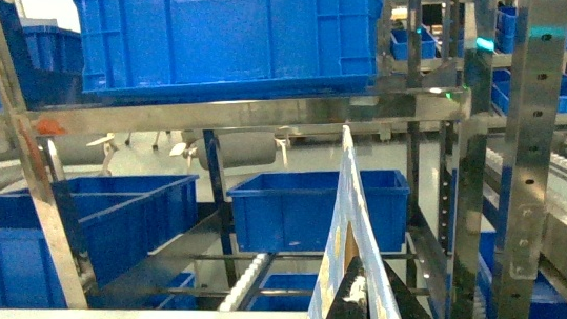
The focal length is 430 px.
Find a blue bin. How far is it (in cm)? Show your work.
Position in the image: (288, 27)
Edges: (83, 44), (377, 16)
Size in pixels = sqrt((377 - 83)**2 + (44 - 16)**2) = 295 px
True size ~ 40.4 cm
Depth = focal length * true size / size in pixels = 430 * 40.4 / 295 = 58.9 cm
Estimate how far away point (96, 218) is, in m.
0.867
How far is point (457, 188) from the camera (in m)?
0.592
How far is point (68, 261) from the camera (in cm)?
69.1
